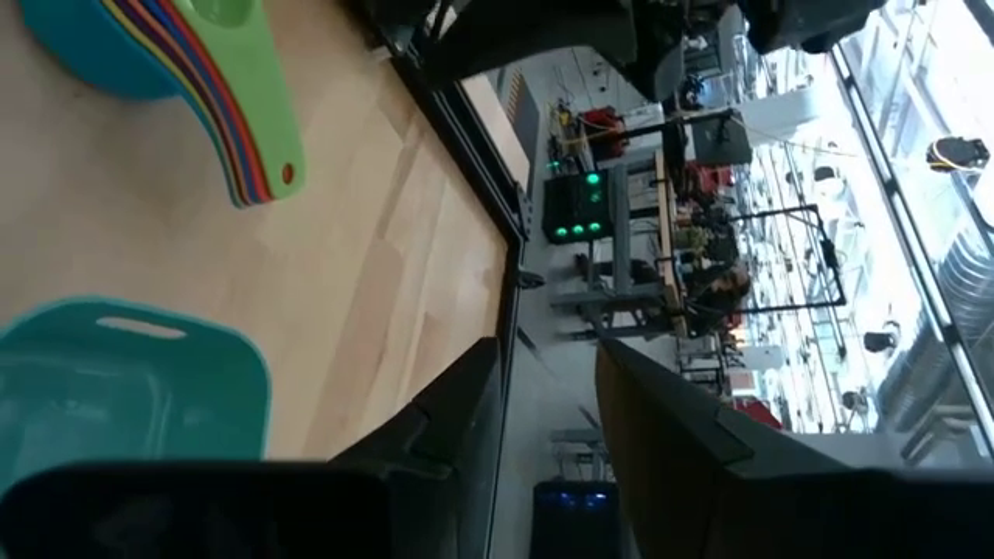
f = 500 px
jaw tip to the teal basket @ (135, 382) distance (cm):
21.8
